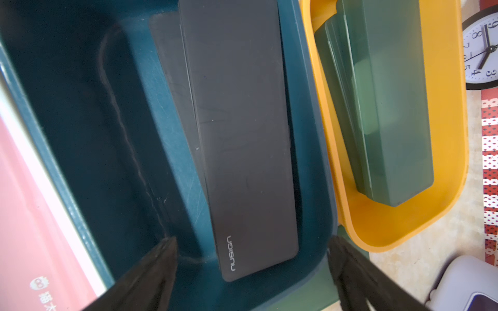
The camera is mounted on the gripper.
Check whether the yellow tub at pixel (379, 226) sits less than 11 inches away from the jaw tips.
yep
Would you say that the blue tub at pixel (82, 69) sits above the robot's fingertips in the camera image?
yep
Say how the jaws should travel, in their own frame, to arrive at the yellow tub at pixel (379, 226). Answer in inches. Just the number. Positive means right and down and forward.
5.4, 2.5, 2.9
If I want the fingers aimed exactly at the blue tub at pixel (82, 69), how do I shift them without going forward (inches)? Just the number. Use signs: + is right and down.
-5.0, -3.2
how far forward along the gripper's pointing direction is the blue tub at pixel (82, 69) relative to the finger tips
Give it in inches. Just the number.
3.1
